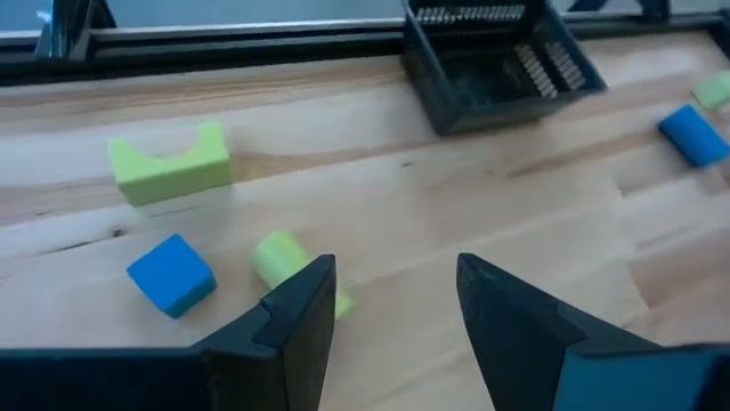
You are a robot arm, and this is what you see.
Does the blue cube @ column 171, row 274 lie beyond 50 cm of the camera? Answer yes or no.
No
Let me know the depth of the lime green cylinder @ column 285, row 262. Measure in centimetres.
About 20.9 cm.
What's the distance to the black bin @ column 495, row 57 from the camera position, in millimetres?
That's 363 mm.
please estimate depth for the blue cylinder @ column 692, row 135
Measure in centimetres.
Roughly 37.5 cm.
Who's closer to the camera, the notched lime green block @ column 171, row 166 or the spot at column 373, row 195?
I'd say the notched lime green block @ column 171, row 166.
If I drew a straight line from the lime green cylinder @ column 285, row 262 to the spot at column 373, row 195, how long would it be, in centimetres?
Approximately 8.8 cm.
